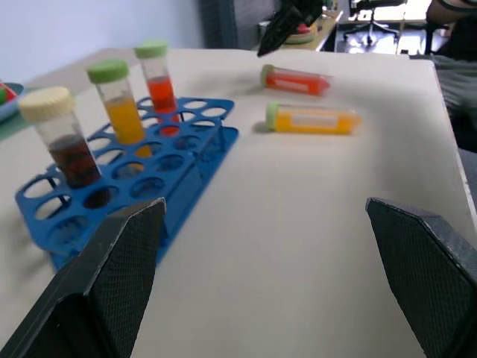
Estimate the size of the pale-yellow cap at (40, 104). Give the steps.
Physical size ≈ 3.6 cm
Edge pixels: (20, 111), (72, 96)
Size in pixels = √((72 - 20)² + (111 - 96)²) = 54 px
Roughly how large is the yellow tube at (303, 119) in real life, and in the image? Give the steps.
Physical size ≈ 10.8 cm
Edge pixels: (267, 116), (357, 125)
Size in pixels = √((357 - 267)² + (125 - 116)²) = 90 px
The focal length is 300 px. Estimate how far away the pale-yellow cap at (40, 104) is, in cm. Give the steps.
Distance from the camera = focal length · physical size / size in pixels = 300 · 3.6 / 54 = 20.0 cm
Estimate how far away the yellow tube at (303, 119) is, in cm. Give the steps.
Distance from the camera = focal length · physical size / size in pixels = 300 · 10.8 / 90 = 36.0 cm
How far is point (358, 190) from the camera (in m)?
0.271
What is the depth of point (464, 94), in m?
0.865
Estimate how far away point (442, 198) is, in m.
0.255
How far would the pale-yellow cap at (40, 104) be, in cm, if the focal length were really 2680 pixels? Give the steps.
Distance from the camera = focal length · physical size / size in pixels = 2680 · 3.6 / 54 = 178.7 cm
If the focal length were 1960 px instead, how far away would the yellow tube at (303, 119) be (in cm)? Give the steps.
Distance from the camera = focal length · physical size / size in pixels = 1960 · 10.8 / 90 = 235.2 cm
